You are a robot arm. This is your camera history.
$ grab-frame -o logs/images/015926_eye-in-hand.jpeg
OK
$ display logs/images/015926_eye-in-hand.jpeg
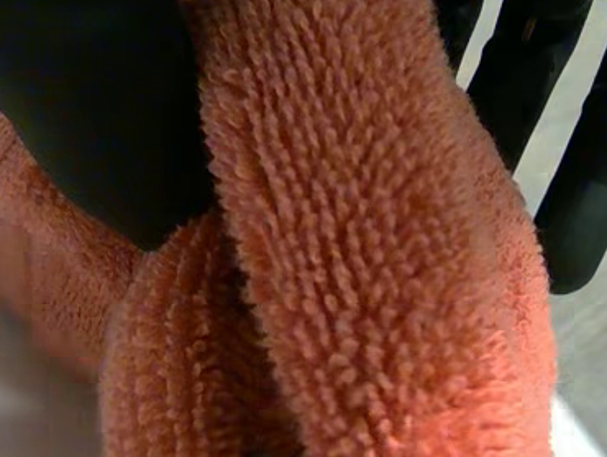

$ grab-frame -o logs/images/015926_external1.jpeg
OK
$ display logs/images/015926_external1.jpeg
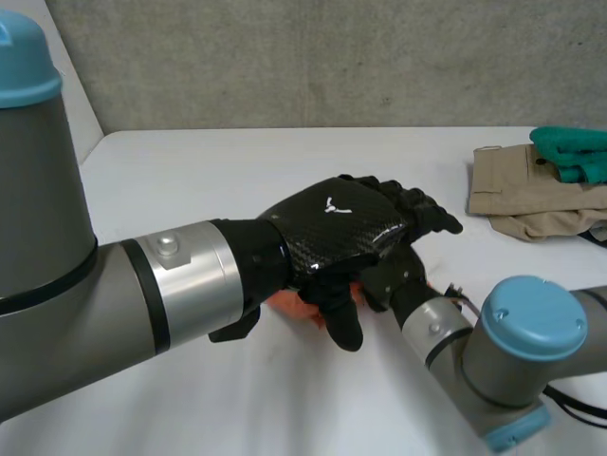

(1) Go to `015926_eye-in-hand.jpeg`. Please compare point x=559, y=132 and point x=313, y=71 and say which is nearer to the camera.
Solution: Should be point x=313, y=71.
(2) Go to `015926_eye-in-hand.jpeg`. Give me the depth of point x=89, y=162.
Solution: Maybe 7.6 cm.
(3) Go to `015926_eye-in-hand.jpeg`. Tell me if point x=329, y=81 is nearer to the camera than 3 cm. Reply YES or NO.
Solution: NO.
